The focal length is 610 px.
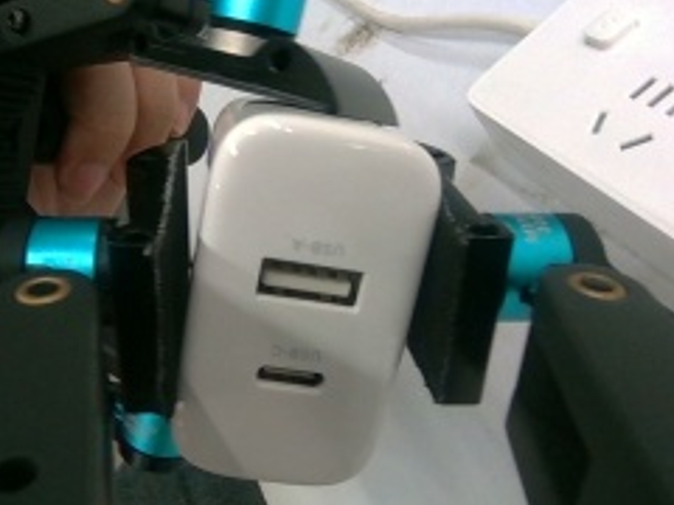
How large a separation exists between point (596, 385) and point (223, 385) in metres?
0.052

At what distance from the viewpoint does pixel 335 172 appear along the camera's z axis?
0.088 m

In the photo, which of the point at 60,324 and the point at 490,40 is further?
the point at 490,40

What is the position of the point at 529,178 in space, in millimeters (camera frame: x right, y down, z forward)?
(67, -27, 230)

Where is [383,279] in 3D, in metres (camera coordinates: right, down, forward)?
(0.006, 0.004, 0.093)

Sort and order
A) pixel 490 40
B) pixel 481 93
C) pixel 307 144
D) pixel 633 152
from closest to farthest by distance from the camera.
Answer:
1. pixel 307 144
2. pixel 633 152
3. pixel 481 93
4. pixel 490 40

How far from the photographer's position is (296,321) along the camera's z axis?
0.303ft

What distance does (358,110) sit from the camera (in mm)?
97

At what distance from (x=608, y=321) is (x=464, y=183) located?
177mm

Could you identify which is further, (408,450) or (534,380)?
(408,450)

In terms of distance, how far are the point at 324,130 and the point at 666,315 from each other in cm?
4.8

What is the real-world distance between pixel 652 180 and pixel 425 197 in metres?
0.104

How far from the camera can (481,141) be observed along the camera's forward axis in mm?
256

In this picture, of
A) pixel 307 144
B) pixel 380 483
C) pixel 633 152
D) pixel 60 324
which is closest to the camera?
pixel 60 324

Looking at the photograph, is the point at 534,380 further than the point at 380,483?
No

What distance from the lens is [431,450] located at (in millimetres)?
196

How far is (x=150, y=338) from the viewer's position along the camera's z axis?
8.5 cm

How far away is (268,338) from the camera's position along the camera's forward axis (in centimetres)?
9.2

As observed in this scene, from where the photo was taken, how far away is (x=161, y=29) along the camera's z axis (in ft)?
0.326

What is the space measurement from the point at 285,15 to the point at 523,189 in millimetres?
153

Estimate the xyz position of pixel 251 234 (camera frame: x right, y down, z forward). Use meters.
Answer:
(-0.013, -0.003, 0.088)

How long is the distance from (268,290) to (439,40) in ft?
0.827

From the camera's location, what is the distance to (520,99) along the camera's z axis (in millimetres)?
213
